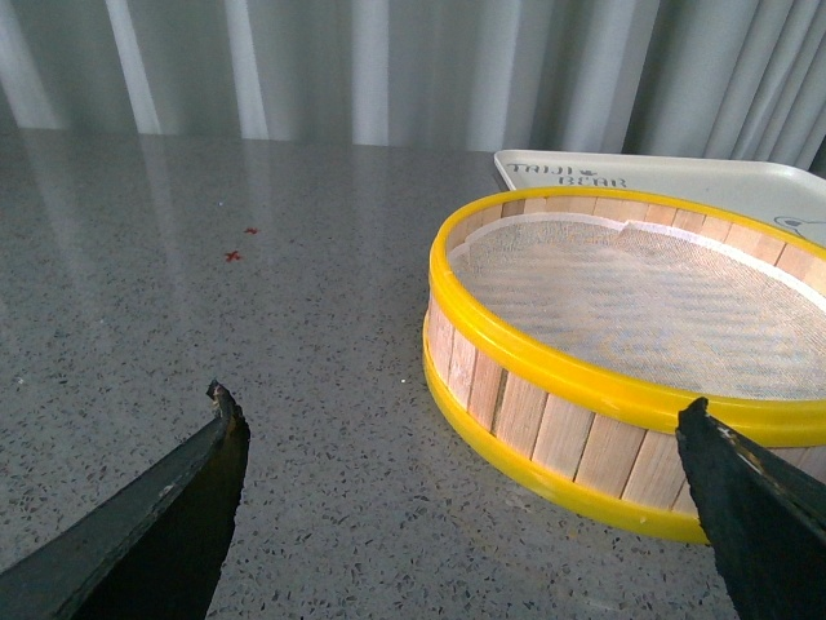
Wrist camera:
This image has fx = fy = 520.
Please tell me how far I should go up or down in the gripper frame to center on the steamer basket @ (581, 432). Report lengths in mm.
Move the gripper 66 mm down.
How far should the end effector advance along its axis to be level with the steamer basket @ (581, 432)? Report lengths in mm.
Roughly 65 mm ahead of the tips.
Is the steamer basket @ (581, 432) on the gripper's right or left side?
Right, I think.
